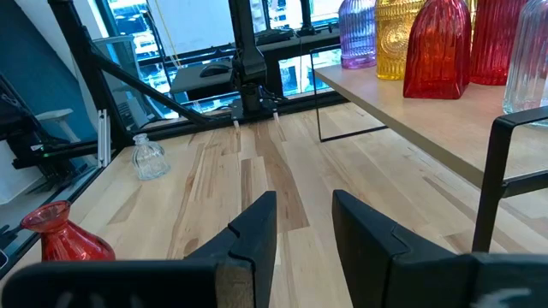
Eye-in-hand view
the red vase near (x=438, y=50) lateral side:
Right.
the yellow vase near (x=390, y=25) side relative to gripper (left/right):
Right.
the red vase near (x=438, y=50) distance from lens:
0.250 meters.
up/down move to align with the yellow vase near (x=390, y=25) (tool frame):
Up by 0.086 meters.
